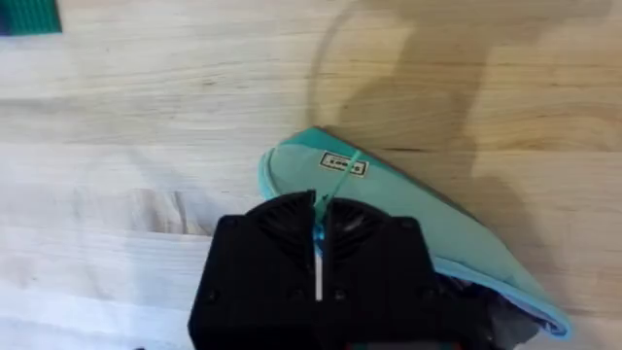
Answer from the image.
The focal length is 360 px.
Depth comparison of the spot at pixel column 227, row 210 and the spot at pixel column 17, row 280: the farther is the spot at pixel column 17, row 280.
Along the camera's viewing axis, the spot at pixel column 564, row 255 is 28.1 cm out.
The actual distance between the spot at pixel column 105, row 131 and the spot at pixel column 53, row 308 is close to 24.7 cm.
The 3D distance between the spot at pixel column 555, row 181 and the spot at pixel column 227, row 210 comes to 27.5 cm.
